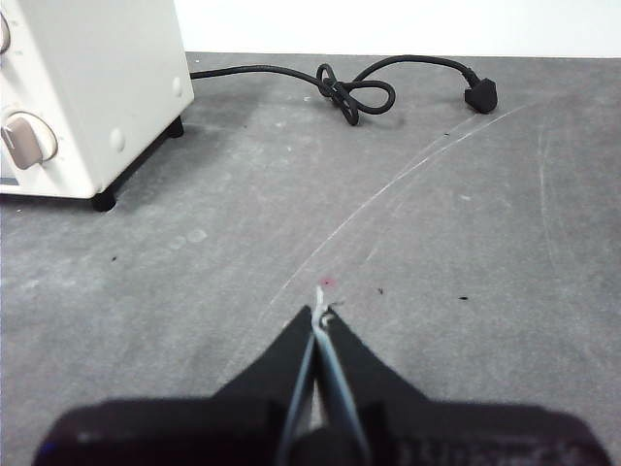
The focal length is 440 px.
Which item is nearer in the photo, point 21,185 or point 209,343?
point 209,343

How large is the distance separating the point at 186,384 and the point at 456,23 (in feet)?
2.096

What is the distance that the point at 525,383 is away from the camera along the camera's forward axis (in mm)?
230

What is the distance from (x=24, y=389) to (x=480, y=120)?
18.55 inches

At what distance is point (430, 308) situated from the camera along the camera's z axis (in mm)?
274

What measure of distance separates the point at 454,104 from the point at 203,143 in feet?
0.976

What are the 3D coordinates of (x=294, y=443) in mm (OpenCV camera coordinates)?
(-5, 43, 89)

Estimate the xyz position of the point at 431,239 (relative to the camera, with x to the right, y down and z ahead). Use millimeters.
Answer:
(85, 6, 328)

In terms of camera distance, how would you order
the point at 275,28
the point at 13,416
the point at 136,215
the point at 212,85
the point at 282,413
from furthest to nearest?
1. the point at 275,28
2. the point at 212,85
3. the point at 136,215
4. the point at 13,416
5. the point at 282,413

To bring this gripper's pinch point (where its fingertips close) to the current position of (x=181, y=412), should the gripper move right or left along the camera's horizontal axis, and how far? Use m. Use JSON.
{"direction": "left", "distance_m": 0.017}

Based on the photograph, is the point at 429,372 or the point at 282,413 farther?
the point at 429,372

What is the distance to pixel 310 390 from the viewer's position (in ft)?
0.370

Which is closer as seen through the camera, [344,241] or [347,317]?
[347,317]

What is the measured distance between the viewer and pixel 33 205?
378mm

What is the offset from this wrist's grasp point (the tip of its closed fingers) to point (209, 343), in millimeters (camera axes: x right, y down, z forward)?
(-64, 40, 124)

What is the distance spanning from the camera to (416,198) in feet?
1.217

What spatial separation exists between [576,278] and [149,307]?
27.9cm

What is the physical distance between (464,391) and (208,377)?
136mm

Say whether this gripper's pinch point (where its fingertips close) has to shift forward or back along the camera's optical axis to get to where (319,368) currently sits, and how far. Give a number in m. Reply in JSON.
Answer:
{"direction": "back", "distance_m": 0.024}

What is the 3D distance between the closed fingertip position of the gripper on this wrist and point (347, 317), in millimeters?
140

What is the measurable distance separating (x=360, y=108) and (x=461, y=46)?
11.71 inches

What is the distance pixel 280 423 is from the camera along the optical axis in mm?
70

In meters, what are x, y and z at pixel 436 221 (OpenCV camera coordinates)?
(0.093, -0.008, 0.344)

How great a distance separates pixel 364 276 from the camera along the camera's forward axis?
0.980 ft

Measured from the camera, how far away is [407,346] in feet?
0.826

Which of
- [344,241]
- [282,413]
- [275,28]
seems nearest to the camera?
[282,413]

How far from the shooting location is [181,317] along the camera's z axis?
27.4cm
